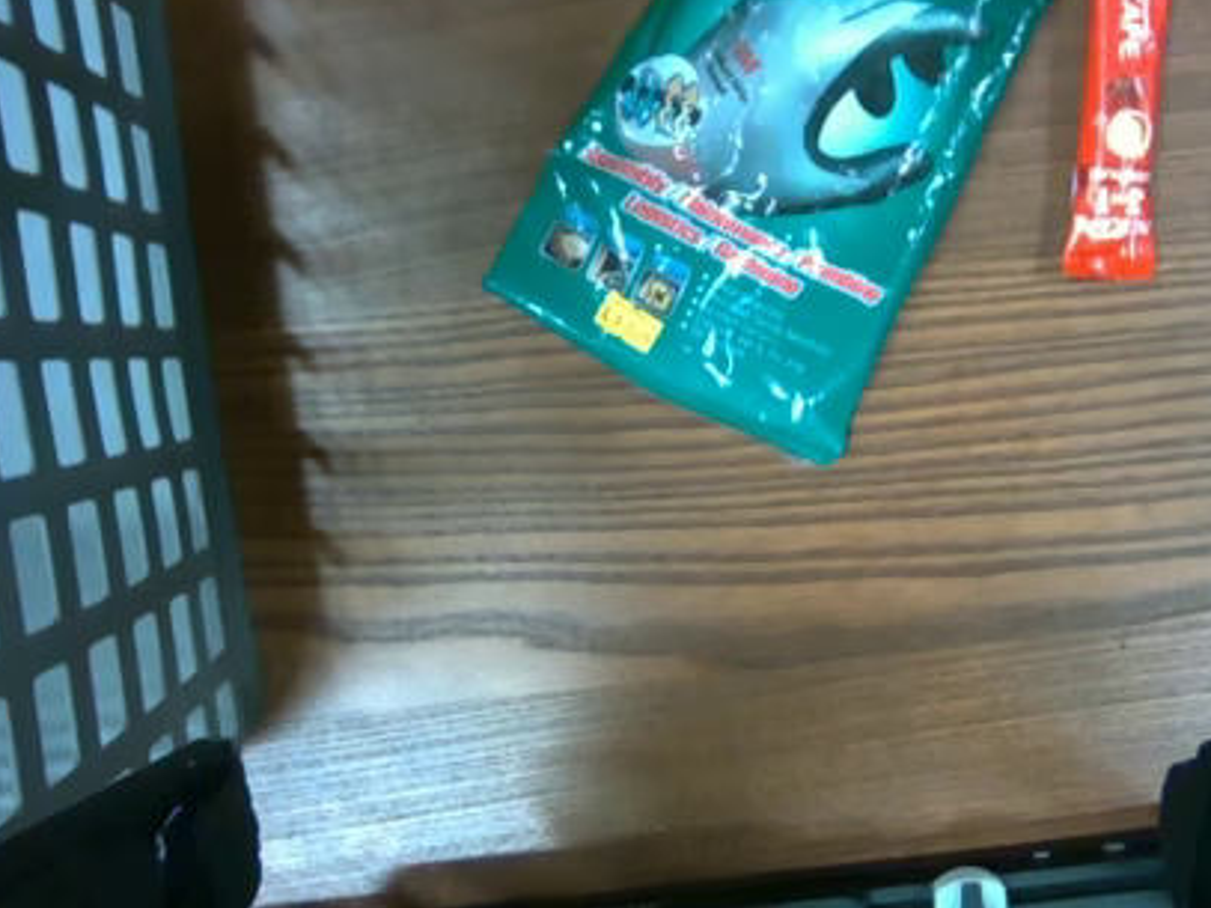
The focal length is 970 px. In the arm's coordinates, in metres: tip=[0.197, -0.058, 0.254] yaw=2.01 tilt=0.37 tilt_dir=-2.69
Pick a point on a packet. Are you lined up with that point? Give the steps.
Packet: at (724, 236)
Where the gripper would land: (721, 478)
Gap right in the image ≈ 0.000 m
Gap up in the image ≈ 0.087 m
Image right, in the arm's axes = (cos(yaw), sin(yaw)) = (cos(2.01), sin(2.01)) = (-0.425, 0.905)
Image up, in the arm's axes = (-sin(yaw), cos(yaw)) = (-0.905, -0.425)
Move = gap right × image right + gap up × image up = 0.000 × (-0.425, 0.905) + 0.087 × (-0.905, -0.425) = (-0.079, -0.037) m
New position = tip + move = (0.197, -0.058) + (-0.079, -0.037) = (0.118, -0.095) m
Length of the move = √((-0.079)² + (-0.037)²) = 0.087 m
Lined up (within 0.02 m)? 0.087 ≥ 0.02, so no
